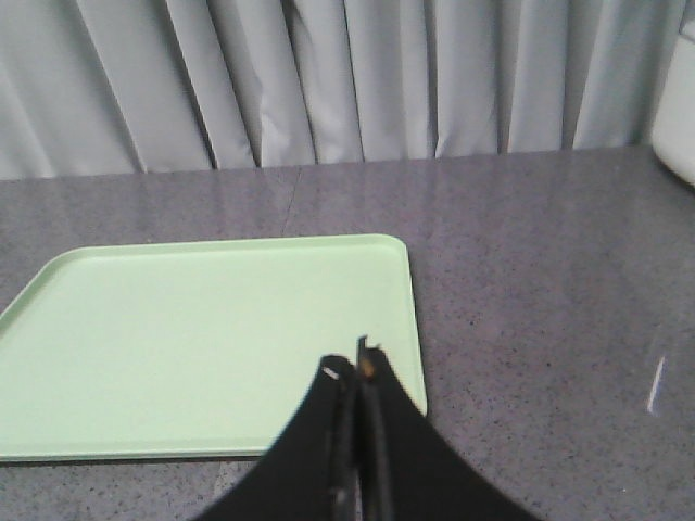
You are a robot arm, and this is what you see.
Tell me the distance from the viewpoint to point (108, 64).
70.3 cm
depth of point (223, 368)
42.8 cm
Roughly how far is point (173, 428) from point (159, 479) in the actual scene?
3.7 cm
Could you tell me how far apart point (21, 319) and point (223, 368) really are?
22.3 cm
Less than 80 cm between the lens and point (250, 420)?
yes
